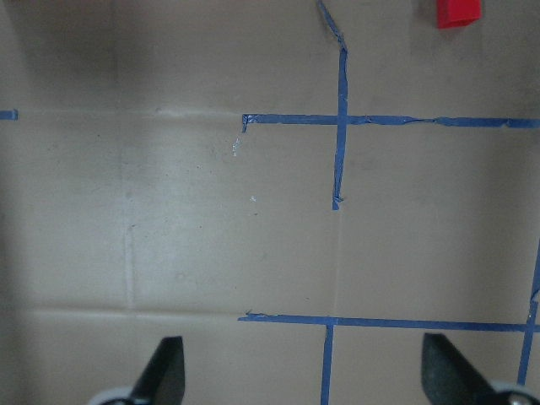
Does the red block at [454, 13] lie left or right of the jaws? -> Right
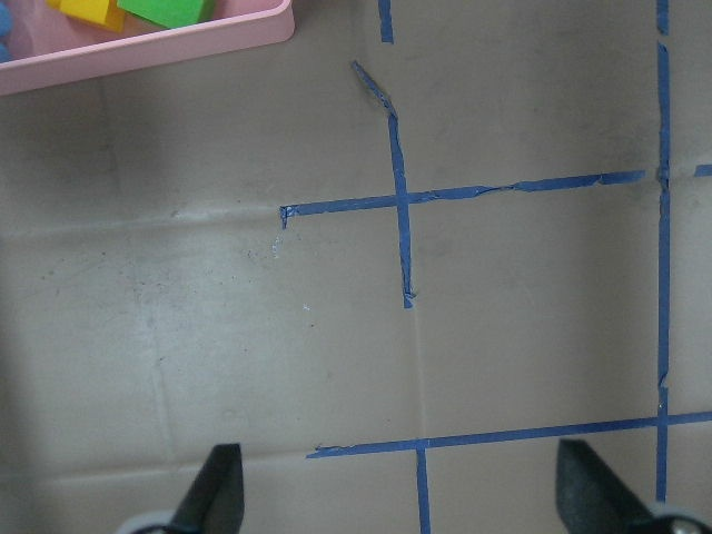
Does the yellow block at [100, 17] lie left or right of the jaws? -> Left
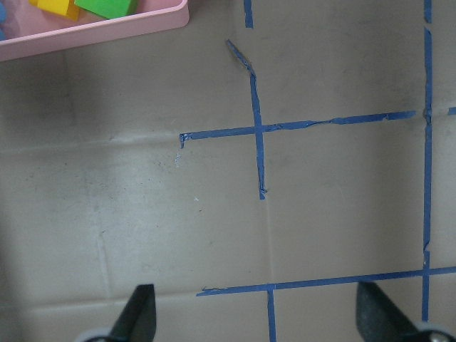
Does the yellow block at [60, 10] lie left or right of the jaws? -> Left
